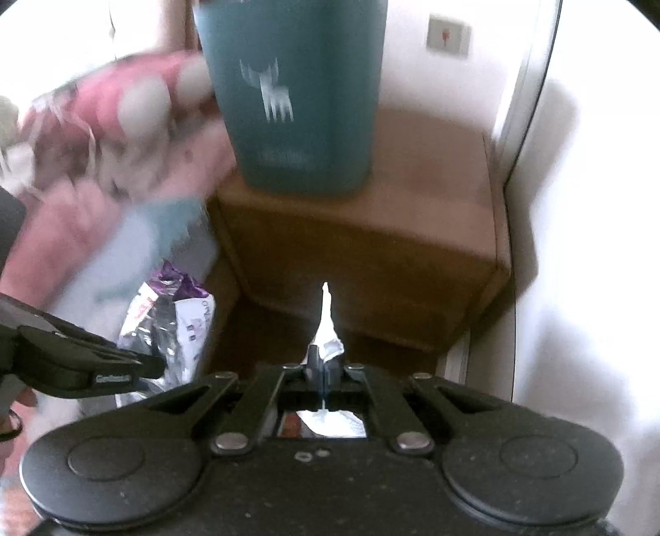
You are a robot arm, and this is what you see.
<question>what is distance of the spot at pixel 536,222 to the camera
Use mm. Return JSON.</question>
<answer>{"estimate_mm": 401}</answer>
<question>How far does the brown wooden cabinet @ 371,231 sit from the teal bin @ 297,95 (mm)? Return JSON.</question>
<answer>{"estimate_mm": 209}</answer>
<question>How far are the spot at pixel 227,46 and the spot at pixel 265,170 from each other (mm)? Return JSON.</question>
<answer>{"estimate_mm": 186}</answer>
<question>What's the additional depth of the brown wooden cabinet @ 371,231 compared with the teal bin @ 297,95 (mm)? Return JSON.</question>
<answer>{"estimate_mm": 133}</answer>
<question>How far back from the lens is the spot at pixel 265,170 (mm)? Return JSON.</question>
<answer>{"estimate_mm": 390}</answer>
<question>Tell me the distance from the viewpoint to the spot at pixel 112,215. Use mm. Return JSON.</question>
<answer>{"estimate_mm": 364}</answer>
